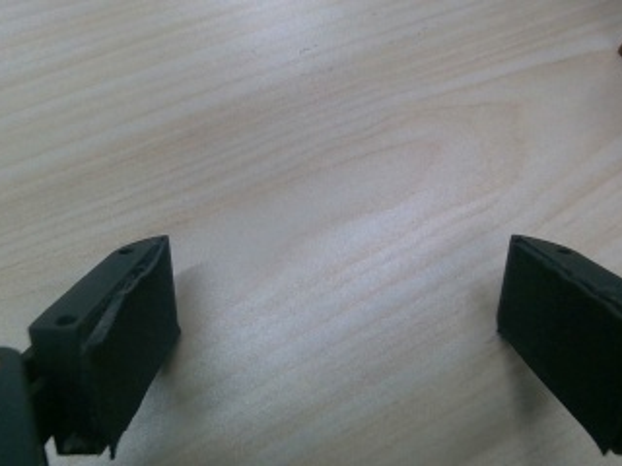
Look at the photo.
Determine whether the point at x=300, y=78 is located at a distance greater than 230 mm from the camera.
No.

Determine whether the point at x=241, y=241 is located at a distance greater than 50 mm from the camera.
Yes.

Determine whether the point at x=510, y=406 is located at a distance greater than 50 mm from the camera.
Yes.

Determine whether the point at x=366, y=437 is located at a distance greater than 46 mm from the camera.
Yes.

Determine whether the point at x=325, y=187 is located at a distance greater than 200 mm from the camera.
No.

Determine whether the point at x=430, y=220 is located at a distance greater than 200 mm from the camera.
No.

